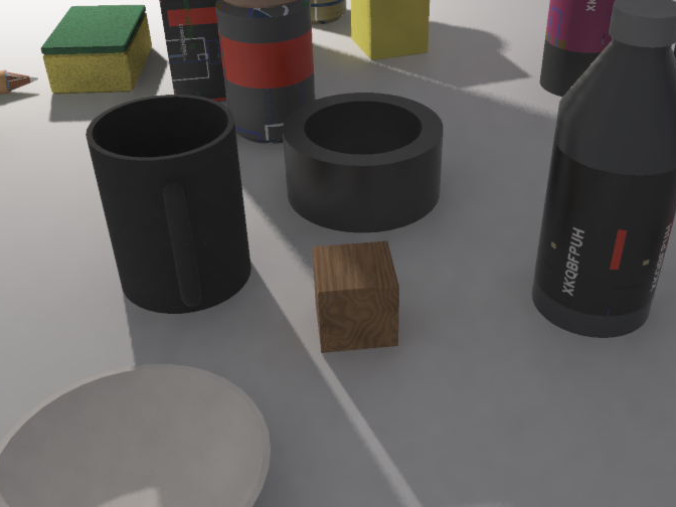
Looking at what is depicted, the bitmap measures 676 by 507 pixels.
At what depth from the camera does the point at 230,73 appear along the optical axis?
22.53 inches

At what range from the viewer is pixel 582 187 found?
371 mm

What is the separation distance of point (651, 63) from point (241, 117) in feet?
1.051

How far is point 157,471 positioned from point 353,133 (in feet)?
0.948

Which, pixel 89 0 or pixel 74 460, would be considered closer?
pixel 74 460

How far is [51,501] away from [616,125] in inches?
11.42

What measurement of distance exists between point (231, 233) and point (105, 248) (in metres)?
0.104

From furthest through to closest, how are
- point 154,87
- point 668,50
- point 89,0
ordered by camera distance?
point 89,0 > point 154,87 > point 668,50

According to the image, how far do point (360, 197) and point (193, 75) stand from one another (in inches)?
9.14

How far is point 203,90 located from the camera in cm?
65.2

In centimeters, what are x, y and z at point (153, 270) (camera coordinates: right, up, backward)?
(-9.7, -0.9, -42.4)

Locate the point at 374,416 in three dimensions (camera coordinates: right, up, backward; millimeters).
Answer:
(17, -77, -374)

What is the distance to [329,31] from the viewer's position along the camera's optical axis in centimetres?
78.7

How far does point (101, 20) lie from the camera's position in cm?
70.5

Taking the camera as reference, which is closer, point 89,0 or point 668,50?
point 668,50

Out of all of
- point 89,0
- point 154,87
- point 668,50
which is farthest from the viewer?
point 89,0

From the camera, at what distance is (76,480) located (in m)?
0.346

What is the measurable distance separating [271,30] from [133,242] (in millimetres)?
201

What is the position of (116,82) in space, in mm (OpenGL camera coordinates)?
(-184, 142, -673)

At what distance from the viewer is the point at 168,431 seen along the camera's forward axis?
0.365 m

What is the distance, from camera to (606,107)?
0.351 metres

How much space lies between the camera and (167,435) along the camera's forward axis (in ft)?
1.193
